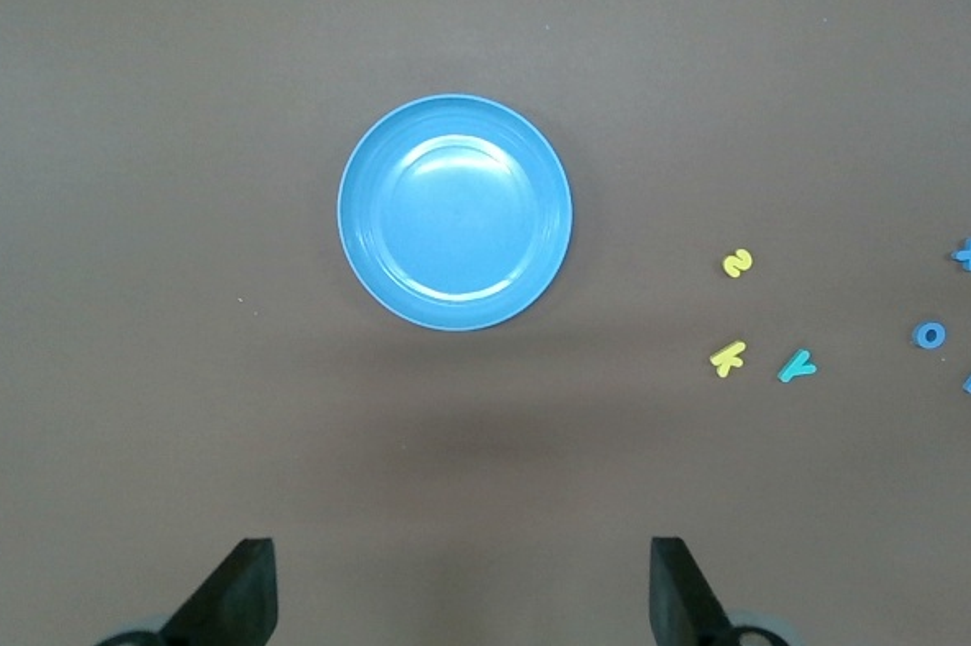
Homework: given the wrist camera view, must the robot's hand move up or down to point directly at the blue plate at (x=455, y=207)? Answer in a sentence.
In image space, the end effector points at the blue plate at (x=455, y=207) after moving up.
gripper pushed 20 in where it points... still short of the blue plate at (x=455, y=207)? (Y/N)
N
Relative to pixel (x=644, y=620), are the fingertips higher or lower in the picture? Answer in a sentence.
In the picture, the fingertips appear higher than pixel (x=644, y=620).
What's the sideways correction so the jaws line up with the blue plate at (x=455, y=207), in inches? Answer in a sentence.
Taken left-right from the claw, the blue plate at (x=455, y=207) is located 1.3 in to the left.
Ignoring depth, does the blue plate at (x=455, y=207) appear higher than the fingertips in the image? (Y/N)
Y.
